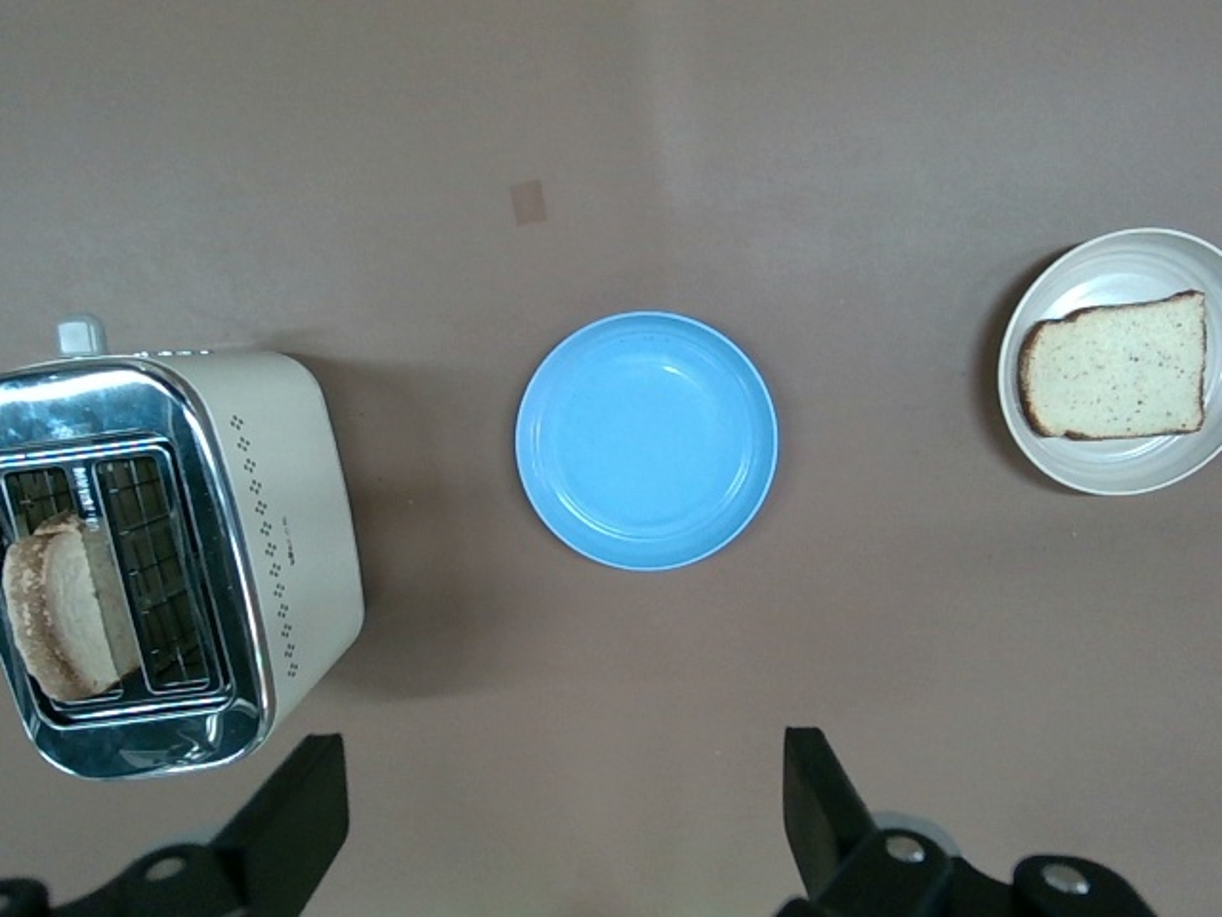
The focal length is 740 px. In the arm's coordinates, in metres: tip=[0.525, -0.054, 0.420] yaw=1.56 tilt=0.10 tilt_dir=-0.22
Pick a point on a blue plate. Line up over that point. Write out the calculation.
Blue plate: at (646, 419)
Spot straight below the gripper: (615, 445)
Offset right in the picture: about 0.024 m
Offset up in the picture: about 0.020 m
Picture right, in the arm's axes = (cos(yaw), sin(yaw)) = (cos(1.56), sin(1.56)) = (0.011, 1.000)
Picture up, in the arm's axes = (-sin(yaw), cos(yaw)) = (-1.000, 0.011)
Move = offset right * picture right + offset up * picture up = 0.024 * (0.011, 1.000) + 0.020 * (-1.000, 0.011) = (-0.020, 0.024) m
Target = tip + move = (0.525, -0.054) + (-0.020, 0.024) = (0.505, -0.030) m
Distance to move = sqrt((-0.020)^2 + 0.024^2) = 0.031 m
Lined up already (within 0.02 m)? 0.031 >= 0.02, so no
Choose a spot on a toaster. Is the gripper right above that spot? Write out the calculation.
Toaster: at (197, 457)
Spot straight below the gripper: (615, 445)
Offset right in the picture: about -0.226 m
Offset up in the picture: about 0.025 m
Picture right, in the arm's axes = (cos(yaw), sin(yaw)) = (cos(1.56), sin(1.56)) = (0.011, 1.000)
Picture up, in the arm's axes = (-sin(yaw), cos(yaw)) = (-1.000, 0.011)
Move = offset right * picture right + offset up * picture up = -0.226 * (0.011, 1.000) + 0.025 * (-1.000, 0.011) = (-0.027, -0.226) m
Target = tip + move = (0.525, -0.054) + (-0.027, -0.226) = (0.498, -0.280) m
Distance to move = sqrt((-0.027)^2 + (-0.226)^2) = 0.228 m
Lined up (within 0.02 m)? 0.228 >= 0.02, so no
